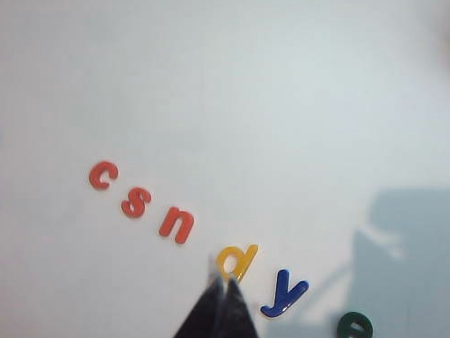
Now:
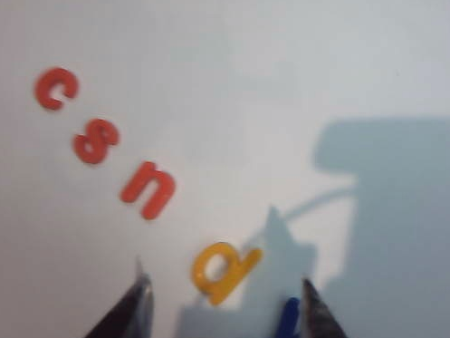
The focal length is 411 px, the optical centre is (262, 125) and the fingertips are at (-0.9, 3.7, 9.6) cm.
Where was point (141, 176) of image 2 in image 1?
[170, 217]
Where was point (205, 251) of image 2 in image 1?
[220, 255]
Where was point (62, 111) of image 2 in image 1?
[108, 189]
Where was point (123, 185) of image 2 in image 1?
[159, 225]
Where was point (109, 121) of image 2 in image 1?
[143, 188]
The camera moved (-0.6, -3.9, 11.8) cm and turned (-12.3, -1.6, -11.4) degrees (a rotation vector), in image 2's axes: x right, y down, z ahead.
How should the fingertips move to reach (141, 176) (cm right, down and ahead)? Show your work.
In image 1: (170, 217)
Lens distortion: small
Corrected for the turn = (170, 217) rotated by (12.3, 1.6, 11.4) degrees = (176, 109)
Shift in y = 109 - 176 = -67 px
Pixels from centre = 109 - 125 = -16 px
Depth = (focal length * move down - pixels from centre * move ahead) / shift = (411 * (-3.9) - (-16) * 11.8) / (-67) = (-1602.9 - (-188.8)) / (-67) = -1414.1 / (-67) = 21.1 cm
Right of the camera = (x - centre x) * depth / focal length = (141 - 262) * 21.1 / 411 = -6.2 cm
Down from the camera = (y - centre y) * depth / focal length = (176 - 125) * 21.1 / 411 = 2.6 cm
Offset = (right, down, depth) - fingertips = (-6.2, 2.6, 21.1) - (-0.9, 3.7, 9.6) = (-5.3, -1.1, 11.5) cm
Between the fingers? no
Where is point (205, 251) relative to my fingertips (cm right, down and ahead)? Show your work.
In image 1: (220, 255)
Lens distortion: small
Corrected for the turn = (220, 255) rotated by (12.3, 1.6, 11.4) degrees = (218, 154)
Shift in y = 154 - 251 = -97 px
Pixels from centre = 154 - 125 = 29 px
Depth = (focal length * move down - pixels from centre * move ahead) / shift = (411 * (-3.9) - 29 * 11.8) / (-97) = (-1602.9 - 342.2) / (-97) = -1945.1 / (-97) = 20.1 cm
Right of the camera = (x - centre x) * depth / focal length = (205 - 262) * 20.1 / 411 = -2.8 cm
Down from the camera = (y - centre y) * depth / focal length = (251 - 125) * 20.1 / 411 = 6.2 cm
Offset = (right, down, depth) - fingertips = (-2.8, 6.2, 20.1) - (-0.9, 3.7, 9.6) = (-1.9, 2.5, 10.5) cm
Between the fingers? no
